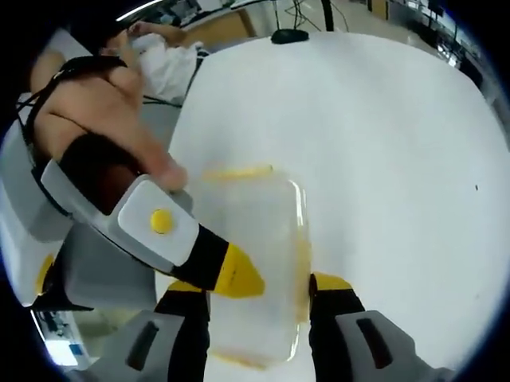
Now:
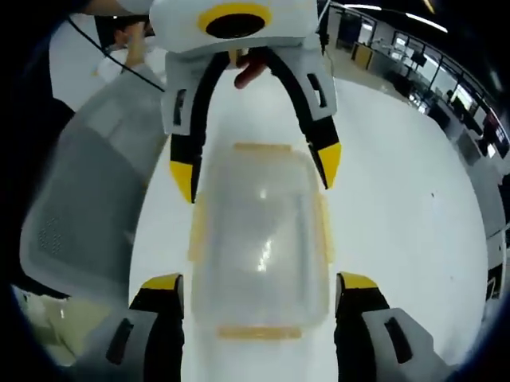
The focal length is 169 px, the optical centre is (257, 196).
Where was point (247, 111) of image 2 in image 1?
[243, 97]
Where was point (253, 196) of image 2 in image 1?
[247, 210]
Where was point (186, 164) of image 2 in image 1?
moved
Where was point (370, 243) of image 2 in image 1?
[383, 263]
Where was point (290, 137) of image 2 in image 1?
[292, 124]
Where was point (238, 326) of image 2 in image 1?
[236, 332]
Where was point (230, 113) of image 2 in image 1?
[225, 105]
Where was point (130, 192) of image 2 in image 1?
hidden
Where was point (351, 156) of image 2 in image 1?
[372, 140]
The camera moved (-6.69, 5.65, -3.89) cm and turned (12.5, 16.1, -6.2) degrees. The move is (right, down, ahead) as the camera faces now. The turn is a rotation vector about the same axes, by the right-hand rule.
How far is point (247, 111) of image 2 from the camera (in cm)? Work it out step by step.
Same point in image 1: (243, 97)
Lens distortion: too large to triangulate
Depth ≈ 32.2 cm
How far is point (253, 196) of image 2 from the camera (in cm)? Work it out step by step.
Same point in image 1: (247, 210)
Lens distortion: small
Without the rotation = (247, 210) rotated by (-12.5, -16.1, 6.2) degrees = (192, 247)
Disparity in x = 192 − 253 = -61 px
Pixels from centre = 192 − 257 = -65 px
Depth = (focal length × move right − pixels from centre × move ahead) ÷ disparity = (169 × (-6.69) − (-65) × (-3.89)) ÷ (-61) = (-1130.61 − 252.85) ÷ (-61) = -1383.46 ÷ (-61) = 22.7 cm
